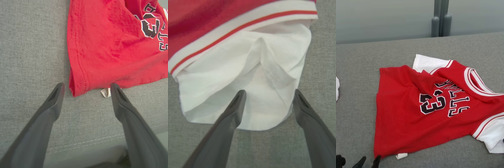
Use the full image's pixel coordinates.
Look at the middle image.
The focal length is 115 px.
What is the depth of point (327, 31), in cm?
12.7
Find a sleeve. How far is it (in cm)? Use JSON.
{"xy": [231, 70], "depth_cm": 11.0}
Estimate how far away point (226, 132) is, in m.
0.068
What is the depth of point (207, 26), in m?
0.111
